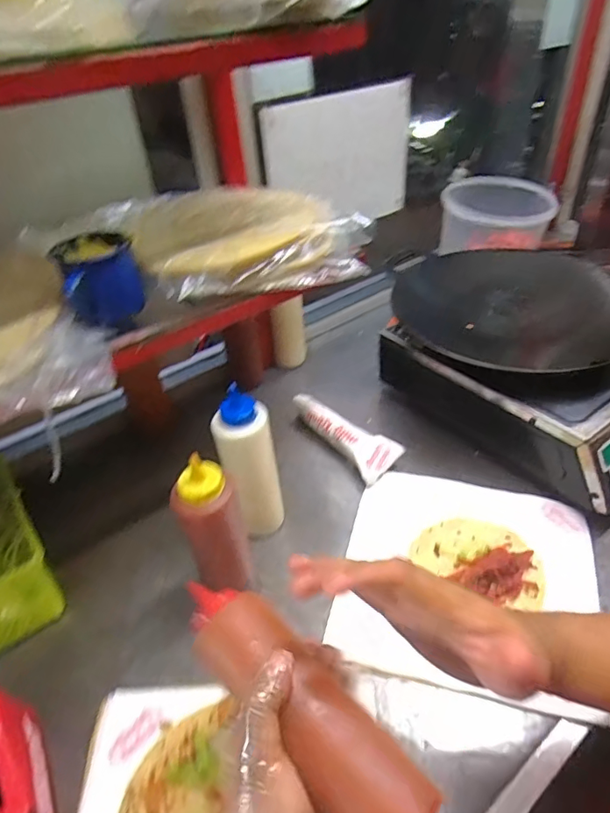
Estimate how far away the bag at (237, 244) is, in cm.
57.0
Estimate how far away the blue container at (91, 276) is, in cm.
48.7
